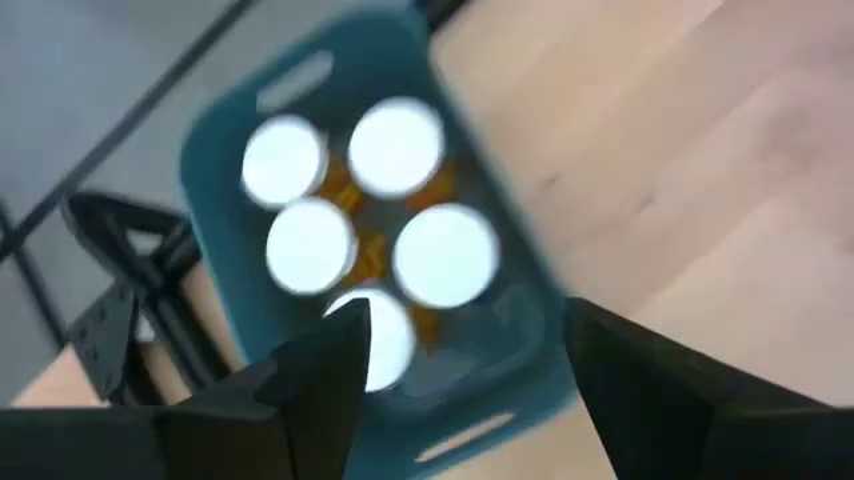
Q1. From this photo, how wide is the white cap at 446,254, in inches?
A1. about 1.8 inches

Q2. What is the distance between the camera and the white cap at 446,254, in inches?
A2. about 7.2 inches

